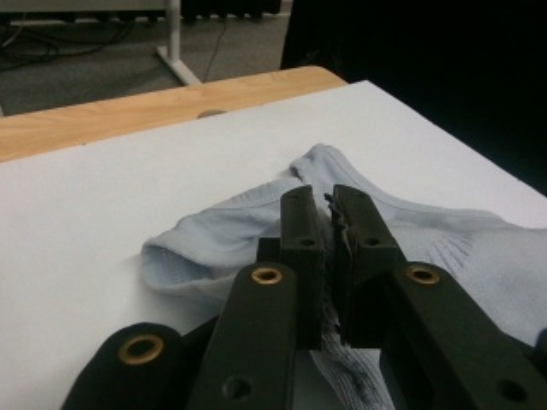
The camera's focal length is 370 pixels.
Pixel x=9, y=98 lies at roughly one thousand three hundred eighty-three millimetres from the camera.
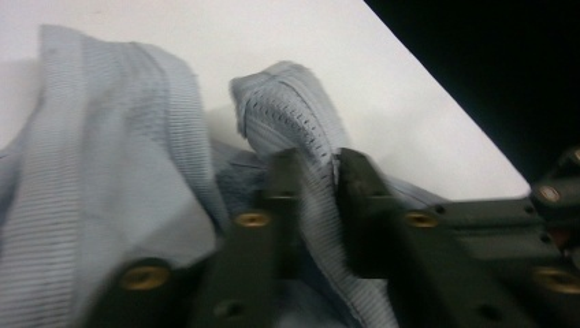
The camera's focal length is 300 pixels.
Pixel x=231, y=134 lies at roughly one hundred eighty millimetres from the camera.
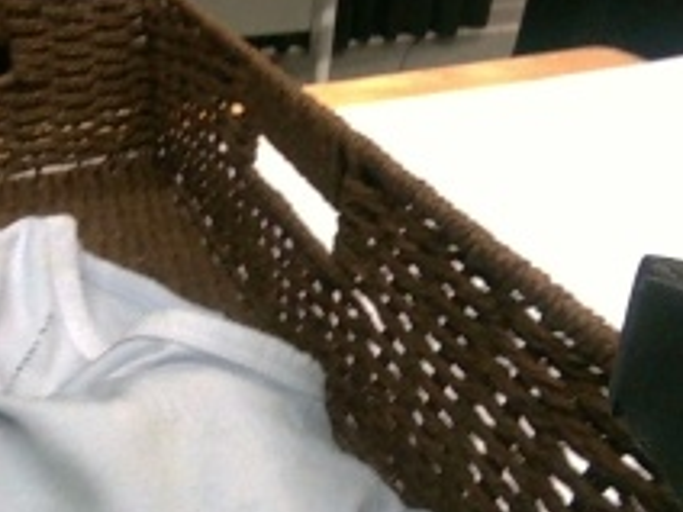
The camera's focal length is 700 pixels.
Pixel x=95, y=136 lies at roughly four hundred eighteen millimetres from the camera.
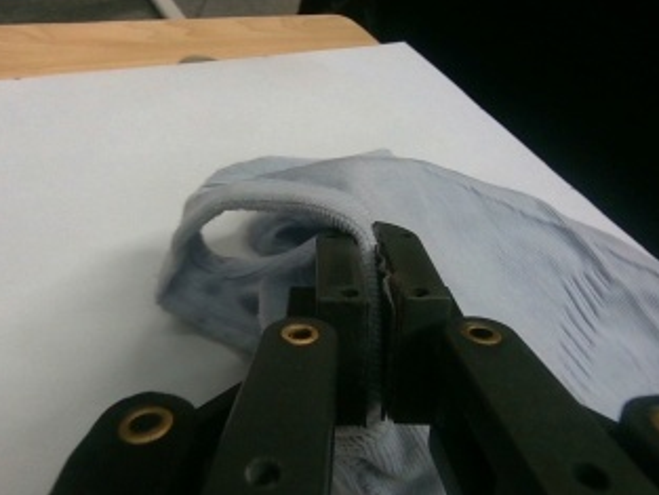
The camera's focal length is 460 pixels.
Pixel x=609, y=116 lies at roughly six hundred seventy-five millimetres from the camera.
